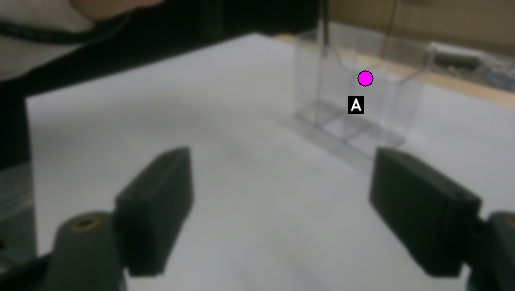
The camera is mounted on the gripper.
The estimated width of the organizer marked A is 13.2 cm.
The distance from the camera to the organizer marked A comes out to 24.0 cm.
